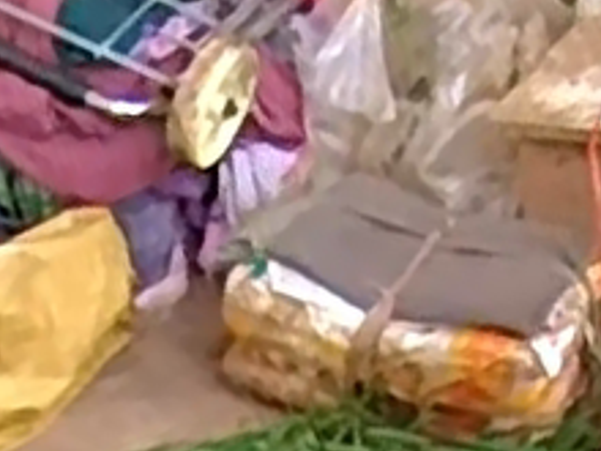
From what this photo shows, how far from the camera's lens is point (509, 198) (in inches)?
71.40

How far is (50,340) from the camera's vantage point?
68.88 inches

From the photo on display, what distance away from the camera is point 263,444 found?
5.609 ft

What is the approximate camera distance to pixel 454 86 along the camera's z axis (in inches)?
73.85

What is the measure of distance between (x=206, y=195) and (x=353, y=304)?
0.40 metres

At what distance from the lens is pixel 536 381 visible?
157.3 centimetres

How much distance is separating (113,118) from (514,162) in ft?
1.46

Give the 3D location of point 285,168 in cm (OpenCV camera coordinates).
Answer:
(-1.8, -6.8, 198.9)

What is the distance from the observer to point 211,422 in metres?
1.79

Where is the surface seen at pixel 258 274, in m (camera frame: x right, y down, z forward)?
(-0.041, 0.049, 1.653)

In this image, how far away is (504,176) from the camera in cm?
181.4

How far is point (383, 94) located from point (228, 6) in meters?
0.21

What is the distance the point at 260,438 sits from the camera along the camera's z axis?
5.628 feet

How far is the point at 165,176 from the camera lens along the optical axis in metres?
1.88

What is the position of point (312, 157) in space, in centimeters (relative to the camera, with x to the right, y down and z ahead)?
(1.5, -8.2, 200.8)
